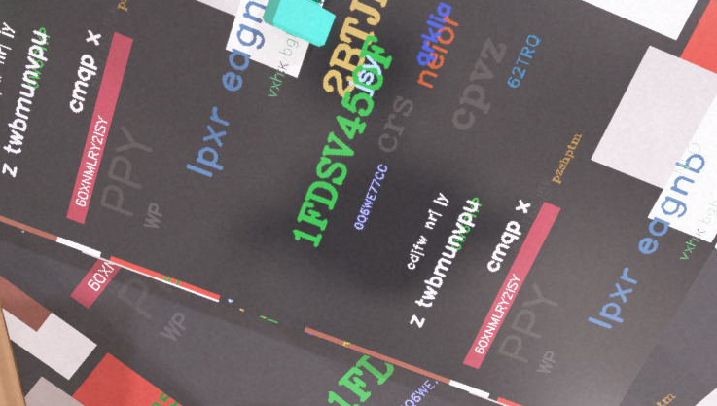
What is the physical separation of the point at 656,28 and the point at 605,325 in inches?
2.87

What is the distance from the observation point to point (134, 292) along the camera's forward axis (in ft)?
0.52

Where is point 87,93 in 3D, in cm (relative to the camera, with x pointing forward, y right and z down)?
(12.2, -6.4, -2.6)

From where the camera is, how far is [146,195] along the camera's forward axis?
0.13 m

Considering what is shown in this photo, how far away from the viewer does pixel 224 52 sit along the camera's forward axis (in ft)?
0.39

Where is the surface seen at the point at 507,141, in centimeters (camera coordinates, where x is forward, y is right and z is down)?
(12.4, 3.5, -1.4)

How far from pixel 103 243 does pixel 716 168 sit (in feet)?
0.50

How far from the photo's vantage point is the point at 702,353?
0.534 ft

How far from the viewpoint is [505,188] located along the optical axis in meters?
0.13

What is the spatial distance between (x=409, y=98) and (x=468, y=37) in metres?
0.02

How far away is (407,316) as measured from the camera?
135mm

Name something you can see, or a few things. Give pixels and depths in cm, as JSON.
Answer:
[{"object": "book", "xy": [376, 153], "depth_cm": 12.5}]

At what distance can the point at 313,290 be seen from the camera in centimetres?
13.4

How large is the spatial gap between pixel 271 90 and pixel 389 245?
0.156 feet

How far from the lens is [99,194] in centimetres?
12.8
